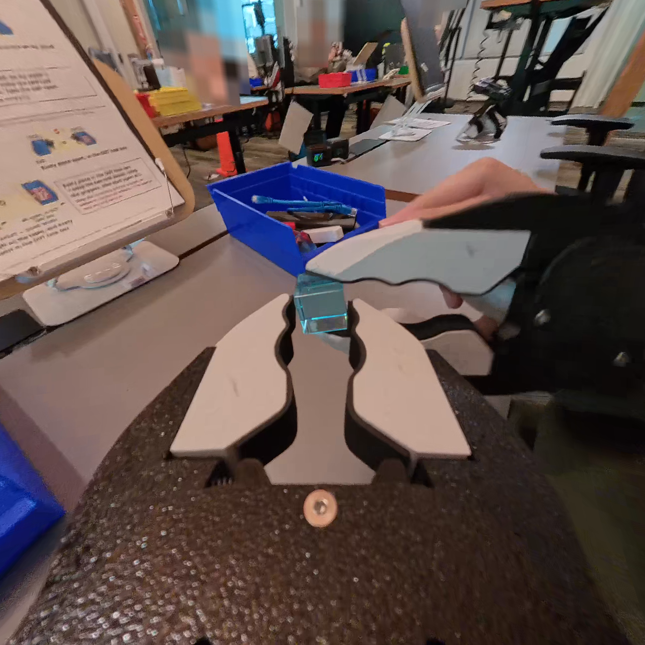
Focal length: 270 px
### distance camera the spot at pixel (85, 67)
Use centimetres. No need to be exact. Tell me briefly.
Somewhere near 38 cm.

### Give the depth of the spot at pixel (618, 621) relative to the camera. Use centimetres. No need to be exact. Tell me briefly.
About 14 cm from the camera.

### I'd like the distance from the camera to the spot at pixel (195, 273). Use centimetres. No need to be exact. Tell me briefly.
Estimated at 50 cm.

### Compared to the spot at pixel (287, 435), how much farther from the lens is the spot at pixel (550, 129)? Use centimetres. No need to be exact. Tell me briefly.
Depth difference is 104 cm.

